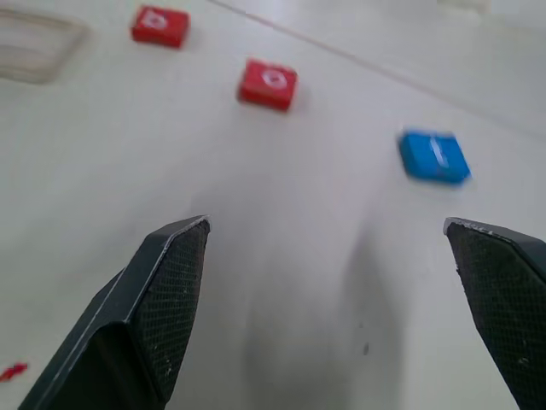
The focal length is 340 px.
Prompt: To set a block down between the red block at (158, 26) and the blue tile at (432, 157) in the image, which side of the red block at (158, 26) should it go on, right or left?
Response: right

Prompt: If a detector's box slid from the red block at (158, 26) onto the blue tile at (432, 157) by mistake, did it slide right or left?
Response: right

